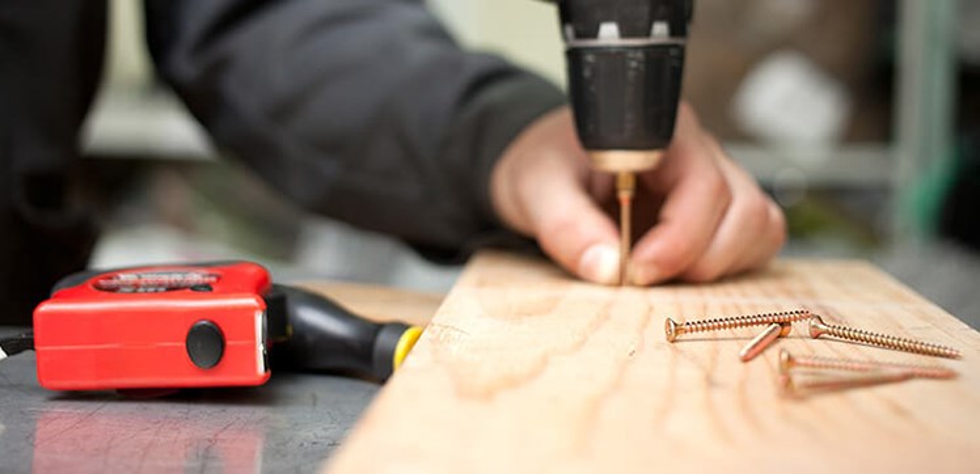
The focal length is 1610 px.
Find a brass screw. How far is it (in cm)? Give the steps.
Location: (860, 365)
Opposite edges: (780, 360), (955, 373)
Size in pixels = √((955 - 780)² + (373 - 360)²) = 175 px
Real size ≈ 5.0 cm
Depth = focal length × real size / size in pixels = 1610 × 5.0 / 175 = 46.0 cm
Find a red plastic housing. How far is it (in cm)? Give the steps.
Location: (155, 328)
Opposite edges: (34, 343), (265, 314)
Size in pixels = √((265 - 34)² + (343 - 314)²) = 233 px
Real size ≈ 7.0 cm
Depth = focal length × real size / size in pixels = 1610 × 7.0 / 233 = 48.4 cm
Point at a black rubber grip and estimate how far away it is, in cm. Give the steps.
Location: (333, 338)
Opposite edges: (270, 316), (393, 356)
Size in pixels = √((393 - 270)² + (356 - 316)²) = 129 px
Real size ≈ 4.3 cm
Depth = focal length × real size / size in pixels = 1610 × 4.3 / 129 = 53.7 cm
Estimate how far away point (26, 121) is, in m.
0.72
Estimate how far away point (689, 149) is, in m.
0.62
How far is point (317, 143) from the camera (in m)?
0.79
